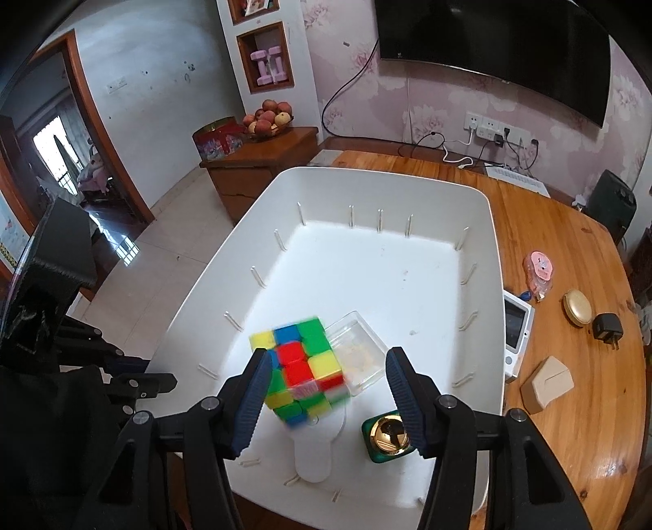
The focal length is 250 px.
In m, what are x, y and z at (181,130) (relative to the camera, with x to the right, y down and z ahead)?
(-1.376, -1.469, 1.689)

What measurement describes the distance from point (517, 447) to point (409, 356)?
0.603ft

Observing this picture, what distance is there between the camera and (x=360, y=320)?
0.258 meters

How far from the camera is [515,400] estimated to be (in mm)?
182

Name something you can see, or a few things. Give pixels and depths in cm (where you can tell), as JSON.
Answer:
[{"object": "multicoloured puzzle cube", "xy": [302, 367], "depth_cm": 15.5}, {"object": "pink packet", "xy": [539, 269], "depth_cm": 24.4}, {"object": "gold cap", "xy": [387, 442], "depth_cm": 14.9}, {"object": "beige block", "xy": [546, 385]}, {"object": "large white bin", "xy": [495, 261], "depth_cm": 17.9}, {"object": "gold compact", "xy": [577, 308]}]

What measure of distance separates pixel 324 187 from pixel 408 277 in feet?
0.500

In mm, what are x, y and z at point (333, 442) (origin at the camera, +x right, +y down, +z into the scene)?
(3, 134, 189)

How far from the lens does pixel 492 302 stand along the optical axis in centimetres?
17.2

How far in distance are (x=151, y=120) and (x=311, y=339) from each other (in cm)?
240.0

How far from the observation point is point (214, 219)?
5.043 ft

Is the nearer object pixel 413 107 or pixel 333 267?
pixel 333 267

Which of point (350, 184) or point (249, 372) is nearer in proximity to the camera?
point (249, 372)

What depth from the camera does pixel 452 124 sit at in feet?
3.018

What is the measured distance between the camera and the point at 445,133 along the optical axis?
97.6 centimetres

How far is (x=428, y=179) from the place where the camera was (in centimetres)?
24.4

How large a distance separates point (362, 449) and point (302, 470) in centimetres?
5.4

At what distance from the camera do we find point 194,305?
0.196m

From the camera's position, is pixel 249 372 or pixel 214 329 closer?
pixel 249 372
